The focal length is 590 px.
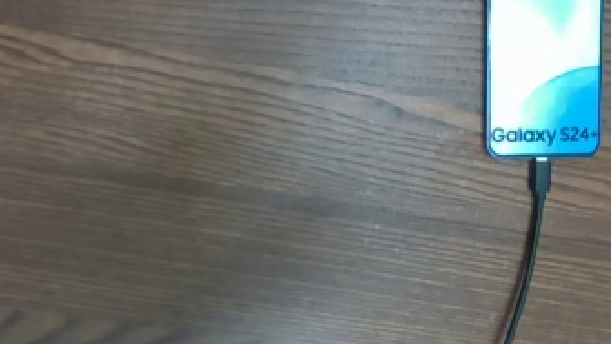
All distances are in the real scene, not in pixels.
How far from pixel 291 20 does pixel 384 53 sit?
0.059 metres

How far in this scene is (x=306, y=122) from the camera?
0.360 meters

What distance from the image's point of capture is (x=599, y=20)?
1.167ft

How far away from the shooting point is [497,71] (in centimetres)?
35.6

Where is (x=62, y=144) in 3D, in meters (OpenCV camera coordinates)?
(-0.139, -0.016, 0.355)

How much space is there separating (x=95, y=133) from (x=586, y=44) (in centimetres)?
30.3

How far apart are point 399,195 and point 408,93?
6.3 centimetres

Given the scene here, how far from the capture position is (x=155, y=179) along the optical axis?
359 mm

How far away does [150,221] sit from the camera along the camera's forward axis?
0.361 m

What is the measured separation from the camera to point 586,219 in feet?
1.227

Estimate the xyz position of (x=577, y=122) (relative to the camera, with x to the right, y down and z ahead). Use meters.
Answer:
(0.172, -0.031, 0.360)

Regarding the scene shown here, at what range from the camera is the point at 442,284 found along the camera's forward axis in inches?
14.68

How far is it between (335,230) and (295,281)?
0.132ft

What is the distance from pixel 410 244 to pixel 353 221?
0.039 m

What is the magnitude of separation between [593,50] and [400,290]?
194 mm

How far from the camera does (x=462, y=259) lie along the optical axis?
37.2 cm

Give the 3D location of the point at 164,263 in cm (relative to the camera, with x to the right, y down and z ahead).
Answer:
(-8.3, 5.5, 36.4)

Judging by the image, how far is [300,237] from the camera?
366 mm
